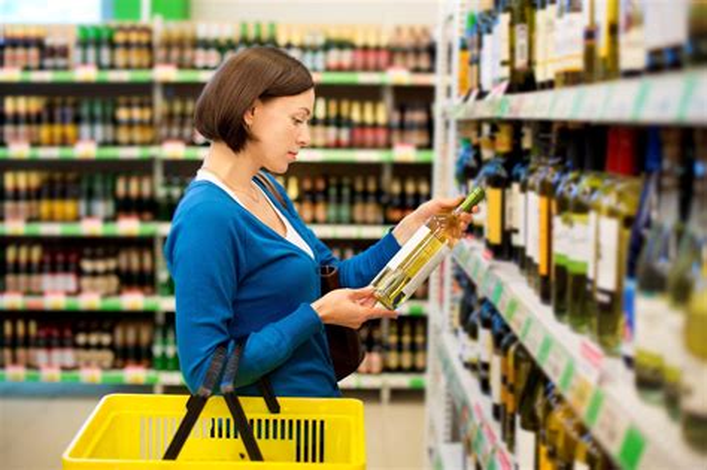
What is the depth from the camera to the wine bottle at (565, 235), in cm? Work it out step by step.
Edges: (571, 125), (560, 319)
True size across the view ≈ 33.7 cm
Size in the image = √((571 − 560)² + (319 − 125)²) = 194 px
Focal length ≈ 1490 px
Distance = focal length × true size / size in the image = 1490 × 33.7 / 194 = 258.8 cm
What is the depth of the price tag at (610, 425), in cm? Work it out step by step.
Edges: (606, 397), (614, 454)
True size across the view ≈ 8.1 cm
Size in the image = √((614 − 606)² + (454 − 397)²) = 58 px
Distance = focal length × true size / size in the image = 1490 × 8.1 / 58 = 208.1 cm
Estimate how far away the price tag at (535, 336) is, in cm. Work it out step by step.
Edges: (540, 320), (528, 351)
True size across the view ≈ 5.7 cm
Size in the image = √((540 − 528)² + (351 − 320)²) = 33 px
Distance = focal length × true size / size in the image = 1490 × 5.7 / 33 = 257.4 cm
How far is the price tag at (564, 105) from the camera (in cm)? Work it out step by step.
Edges: (567, 88), (559, 119)
True size across the view ≈ 5.1 cm
Size in the image = √((567 − 559)² + (119 − 88)²) = 32 px
Distance = focal length × true size / size in the image = 1490 × 5.1 / 32 = 237.5 cm
